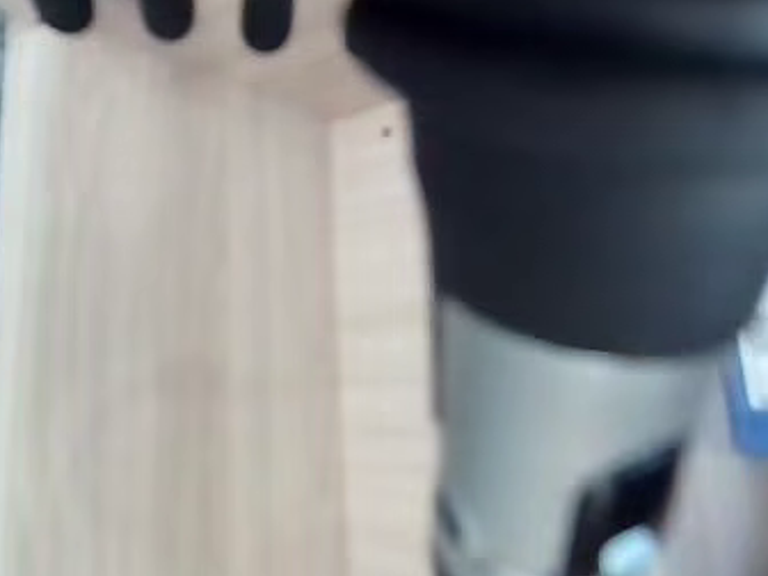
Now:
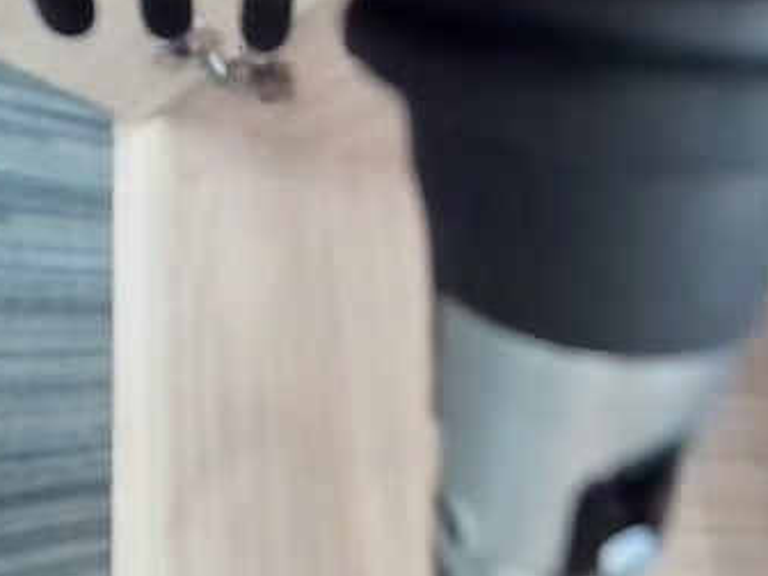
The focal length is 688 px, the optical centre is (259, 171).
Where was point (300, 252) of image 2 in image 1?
[190, 172]
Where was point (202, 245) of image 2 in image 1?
[89, 154]
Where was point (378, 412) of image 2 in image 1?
[253, 330]
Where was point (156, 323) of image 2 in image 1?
[35, 226]
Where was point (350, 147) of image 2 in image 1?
[249, 74]
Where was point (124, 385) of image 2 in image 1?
out of view
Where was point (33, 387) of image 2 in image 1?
out of view
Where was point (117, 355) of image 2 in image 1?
out of view
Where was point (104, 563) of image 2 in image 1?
out of view
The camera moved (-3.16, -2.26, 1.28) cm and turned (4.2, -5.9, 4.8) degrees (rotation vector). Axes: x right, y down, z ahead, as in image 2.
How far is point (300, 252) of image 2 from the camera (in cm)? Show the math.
Match in image 1: (190, 172)
Lens distortion: small
With the camera's turn undone = (190, 172) rotated by (-4.2, 5.9, -4.8) degrees = (263, 225)
Parallax in x = 263 - 300 = -37 px
Pixels from centre = 263 - 259 = 4 px
Depth = (focal length * move right - pixels from centre * move ahead) / parallax = (688 * (-3.16) - 4 * 1.28) / (-37) = (-2174.08 - 5.12) / (-37) = -2179.2 / (-37) = 58.9 cm
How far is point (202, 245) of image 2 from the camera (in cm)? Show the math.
Match in image 1: (89, 154)
Lens distortion: small
With the camera's turn undone = (89, 154) rotated by (-4.2, 5.9, -4.8) degrees = (164, 215)
Parallax in x = 164 - 202 = -38 px
Pixels from centre = 164 - 259 = -95 px
Depth = (focal length * move right - pixels from centre * move ahead) / parallax = (688 * (-3.16) - (-95) * 1.28) / (-38) = (-2174.08 - (-121.6)) / (-38) = -2052.48 / (-38) = 54.0 cm
